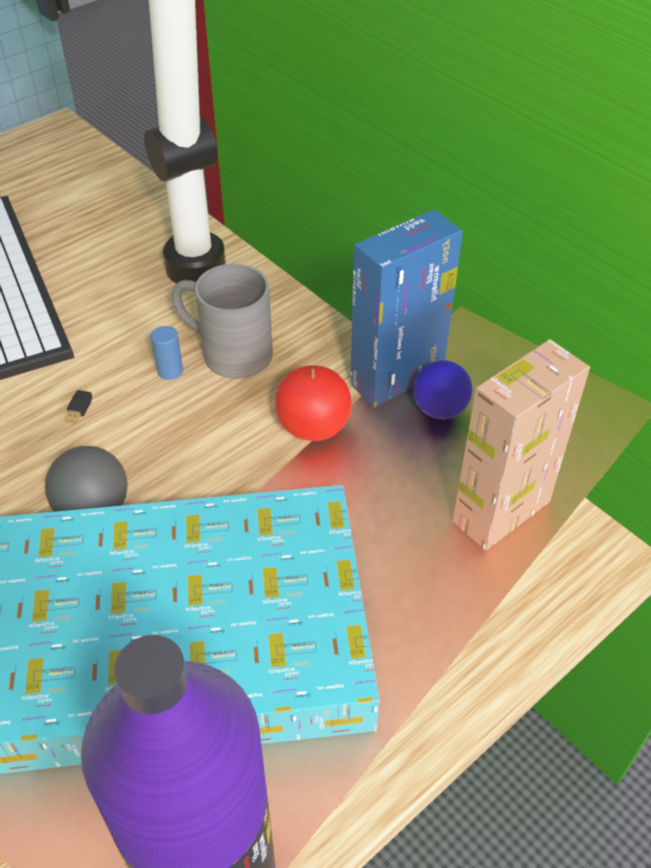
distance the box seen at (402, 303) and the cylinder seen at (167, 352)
9.5 in
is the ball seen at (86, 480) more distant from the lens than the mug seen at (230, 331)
No
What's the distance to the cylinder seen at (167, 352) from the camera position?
36.6 in
